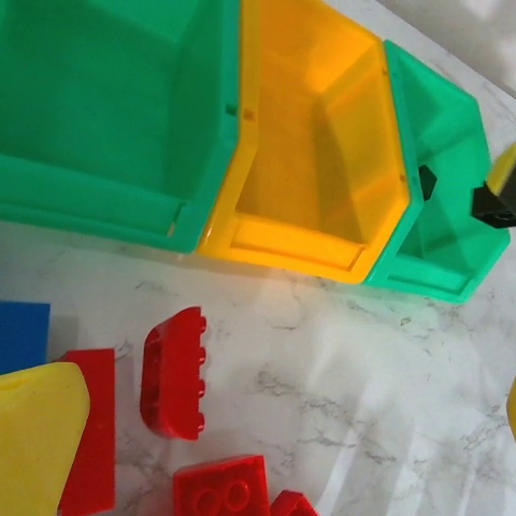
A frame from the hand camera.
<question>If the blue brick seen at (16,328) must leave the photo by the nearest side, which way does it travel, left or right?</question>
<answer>left</answer>
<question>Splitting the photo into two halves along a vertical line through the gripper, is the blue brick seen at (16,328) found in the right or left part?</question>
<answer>left</answer>
